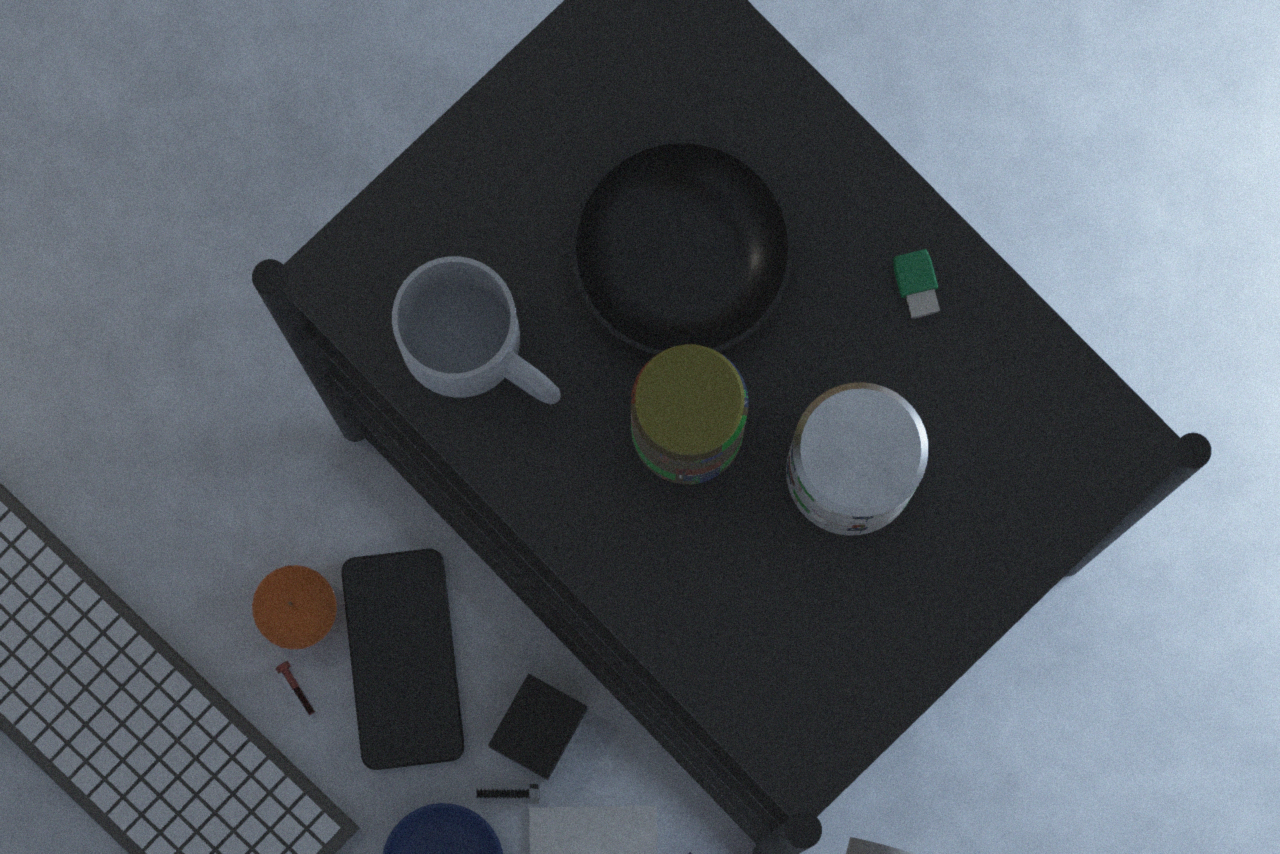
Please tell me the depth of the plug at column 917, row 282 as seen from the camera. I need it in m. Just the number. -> 2.29
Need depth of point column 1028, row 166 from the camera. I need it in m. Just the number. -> 3.01
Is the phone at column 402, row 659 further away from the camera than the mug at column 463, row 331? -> yes
